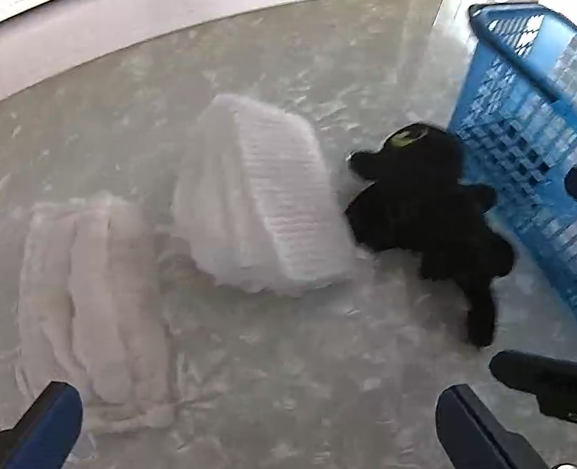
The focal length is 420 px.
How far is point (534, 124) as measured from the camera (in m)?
0.240

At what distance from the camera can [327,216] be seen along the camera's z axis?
0.893 ft

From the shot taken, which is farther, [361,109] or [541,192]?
[361,109]

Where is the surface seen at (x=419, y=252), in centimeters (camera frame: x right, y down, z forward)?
(9.7, 1.3, 30.2)

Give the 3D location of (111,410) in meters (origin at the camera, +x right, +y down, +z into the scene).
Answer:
(-0.100, 0.100, 0.209)

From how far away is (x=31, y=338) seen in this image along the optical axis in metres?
0.220

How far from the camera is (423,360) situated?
0.262 meters

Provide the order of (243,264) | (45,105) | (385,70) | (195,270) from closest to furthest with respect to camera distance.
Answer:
1. (243,264)
2. (195,270)
3. (45,105)
4. (385,70)

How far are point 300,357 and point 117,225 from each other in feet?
0.488

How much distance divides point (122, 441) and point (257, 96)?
300 mm

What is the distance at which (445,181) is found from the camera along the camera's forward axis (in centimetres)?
28.0

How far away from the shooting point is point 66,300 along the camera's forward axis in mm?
230

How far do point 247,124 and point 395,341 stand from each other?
0.172m

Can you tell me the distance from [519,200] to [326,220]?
156mm

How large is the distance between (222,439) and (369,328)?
0.387ft

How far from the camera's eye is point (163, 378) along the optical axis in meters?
0.227

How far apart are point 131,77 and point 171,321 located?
0.807 ft

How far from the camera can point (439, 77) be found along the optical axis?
1.394 feet

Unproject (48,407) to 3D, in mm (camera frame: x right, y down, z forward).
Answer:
(-58, 42, 85)

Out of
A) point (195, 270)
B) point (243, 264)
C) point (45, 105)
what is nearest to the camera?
point (243, 264)

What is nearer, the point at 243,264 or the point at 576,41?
the point at 243,264

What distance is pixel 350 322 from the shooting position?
0.888 feet
